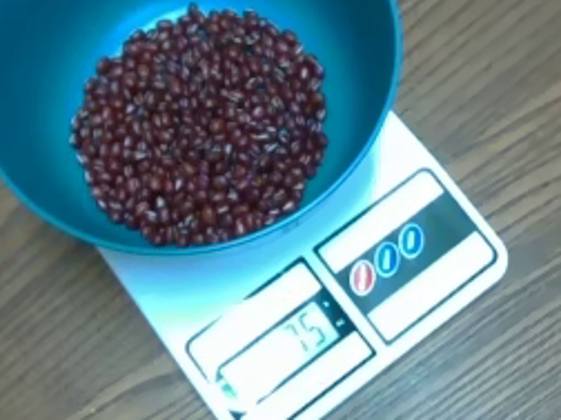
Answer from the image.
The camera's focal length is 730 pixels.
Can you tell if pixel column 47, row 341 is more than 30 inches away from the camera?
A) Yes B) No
B) No
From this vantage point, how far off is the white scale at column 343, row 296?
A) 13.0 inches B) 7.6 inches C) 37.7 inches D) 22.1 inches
A) 13.0 inches
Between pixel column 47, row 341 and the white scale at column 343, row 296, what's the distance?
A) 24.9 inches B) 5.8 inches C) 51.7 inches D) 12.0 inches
B) 5.8 inches
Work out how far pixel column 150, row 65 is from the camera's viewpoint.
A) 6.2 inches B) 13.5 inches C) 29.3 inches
B) 13.5 inches
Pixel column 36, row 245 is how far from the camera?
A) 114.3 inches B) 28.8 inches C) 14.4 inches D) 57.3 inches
C) 14.4 inches
